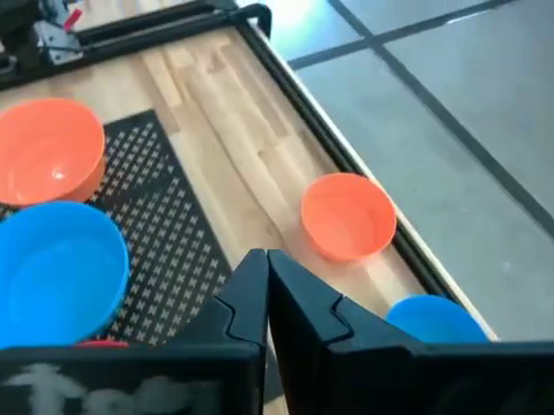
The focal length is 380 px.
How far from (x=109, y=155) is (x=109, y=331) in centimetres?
18.3

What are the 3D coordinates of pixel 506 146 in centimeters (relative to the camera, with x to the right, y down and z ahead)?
(100.7, -26.9, 176.7)

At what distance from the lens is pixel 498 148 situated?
1.758 meters

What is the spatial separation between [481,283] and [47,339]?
1.474 m

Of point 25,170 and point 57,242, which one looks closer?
point 57,242

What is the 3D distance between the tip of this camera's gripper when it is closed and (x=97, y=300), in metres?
0.230

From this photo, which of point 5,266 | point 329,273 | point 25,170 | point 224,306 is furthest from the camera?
point 329,273

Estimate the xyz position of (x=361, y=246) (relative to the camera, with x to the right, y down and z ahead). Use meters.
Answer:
(0.108, 0.050, 0.503)

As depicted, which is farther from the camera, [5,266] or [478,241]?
[478,241]

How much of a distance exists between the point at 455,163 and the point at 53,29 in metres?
1.579

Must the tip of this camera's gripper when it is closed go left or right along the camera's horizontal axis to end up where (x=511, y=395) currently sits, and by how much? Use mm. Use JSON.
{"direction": "right", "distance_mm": 24}

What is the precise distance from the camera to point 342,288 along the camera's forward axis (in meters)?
0.481

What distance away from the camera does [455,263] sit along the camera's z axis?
1451mm

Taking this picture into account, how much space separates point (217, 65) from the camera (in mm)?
656

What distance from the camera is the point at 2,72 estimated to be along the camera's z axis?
57.7 cm

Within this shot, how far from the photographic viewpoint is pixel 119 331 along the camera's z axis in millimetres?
300

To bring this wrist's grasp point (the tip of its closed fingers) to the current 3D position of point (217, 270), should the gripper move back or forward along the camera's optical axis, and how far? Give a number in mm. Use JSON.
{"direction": "forward", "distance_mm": 224}

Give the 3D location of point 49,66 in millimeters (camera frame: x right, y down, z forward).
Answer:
(-382, -238, 593)

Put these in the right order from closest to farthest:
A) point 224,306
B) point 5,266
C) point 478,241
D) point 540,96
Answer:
point 224,306 → point 5,266 → point 478,241 → point 540,96

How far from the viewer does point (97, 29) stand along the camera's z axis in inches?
25.57

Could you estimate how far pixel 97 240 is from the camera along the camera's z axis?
0.305 meters

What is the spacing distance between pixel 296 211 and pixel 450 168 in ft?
4.450

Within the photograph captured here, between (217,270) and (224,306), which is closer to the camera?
(224,306)

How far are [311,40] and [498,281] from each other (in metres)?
1.430

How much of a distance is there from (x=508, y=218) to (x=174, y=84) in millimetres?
1463

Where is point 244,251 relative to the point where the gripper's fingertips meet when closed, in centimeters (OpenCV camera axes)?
(-4.3, 3.9, 38.0)

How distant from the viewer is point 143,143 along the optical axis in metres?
0.392
